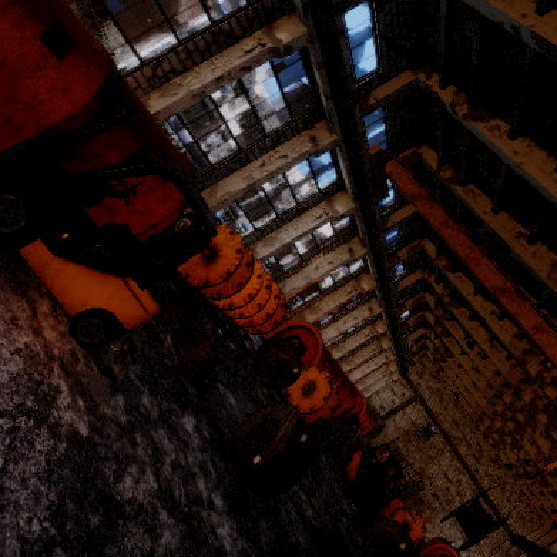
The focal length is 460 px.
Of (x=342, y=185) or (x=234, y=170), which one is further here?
(x=342, y=185)

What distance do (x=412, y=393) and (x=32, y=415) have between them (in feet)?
161

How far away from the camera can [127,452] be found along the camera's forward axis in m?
6.19

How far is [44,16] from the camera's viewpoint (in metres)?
5.66

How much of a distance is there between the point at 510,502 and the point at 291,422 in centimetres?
4433

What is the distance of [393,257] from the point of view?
88.9 ft

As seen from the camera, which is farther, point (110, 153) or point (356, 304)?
point (356, 304)

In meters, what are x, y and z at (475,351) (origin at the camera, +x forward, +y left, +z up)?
(32.49, -13.86, -4.82)

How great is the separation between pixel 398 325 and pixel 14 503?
33.1 metres

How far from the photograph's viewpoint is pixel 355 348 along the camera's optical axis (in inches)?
1391

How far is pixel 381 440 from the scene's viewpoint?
49344 millimetres

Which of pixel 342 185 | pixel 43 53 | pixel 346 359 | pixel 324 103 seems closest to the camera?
pixel 43 53

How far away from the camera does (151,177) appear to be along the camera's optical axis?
8.37m

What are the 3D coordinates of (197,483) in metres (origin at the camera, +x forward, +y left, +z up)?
(7.66, 1.22, -3.06)

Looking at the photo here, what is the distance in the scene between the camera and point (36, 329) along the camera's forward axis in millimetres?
5700

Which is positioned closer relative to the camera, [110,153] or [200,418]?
[110,153]

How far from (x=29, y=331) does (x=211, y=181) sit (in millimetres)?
10584

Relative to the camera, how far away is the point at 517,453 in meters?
37.5

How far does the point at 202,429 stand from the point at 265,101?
113 feet

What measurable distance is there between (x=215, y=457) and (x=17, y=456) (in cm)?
481

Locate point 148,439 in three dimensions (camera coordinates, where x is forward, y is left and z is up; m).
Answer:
(6.85, 1.77, -2.15)

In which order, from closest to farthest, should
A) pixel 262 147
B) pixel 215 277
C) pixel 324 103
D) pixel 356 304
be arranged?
pixel 215 277 < pixel 324 103 < pixel 262 147 < pixel 356 304

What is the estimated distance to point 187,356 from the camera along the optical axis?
10.2 metres
